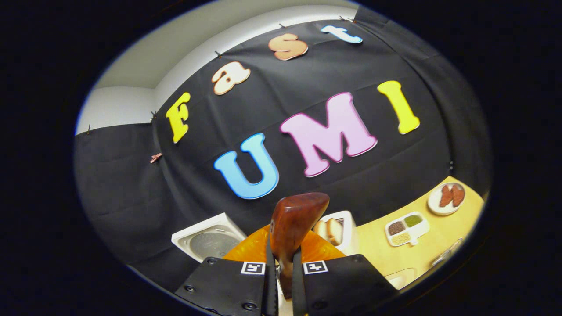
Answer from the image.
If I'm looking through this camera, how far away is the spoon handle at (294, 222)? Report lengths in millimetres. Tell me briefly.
The spoon handle at (294, 222) appears at a camera distance of 71 millimetres.
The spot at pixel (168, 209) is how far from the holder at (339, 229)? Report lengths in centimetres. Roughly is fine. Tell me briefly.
As the crow flies, the holder at (339, 229) to the spot at pixel (168, 209) is 104 centimetres.
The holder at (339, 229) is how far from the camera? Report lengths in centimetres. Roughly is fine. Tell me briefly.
From the viewpoint of this photo, the holder at (339, 229) is 34 centimetres away.
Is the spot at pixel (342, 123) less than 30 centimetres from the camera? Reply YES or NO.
NO
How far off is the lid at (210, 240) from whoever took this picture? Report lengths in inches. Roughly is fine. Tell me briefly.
Measured from the camera, the lid at (210, 240) is 12 inches away.
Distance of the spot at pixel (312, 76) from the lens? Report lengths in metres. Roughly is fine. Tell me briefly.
In this image, the depth of the spot at pixel (312, 76) is roughly 0.53 metres.
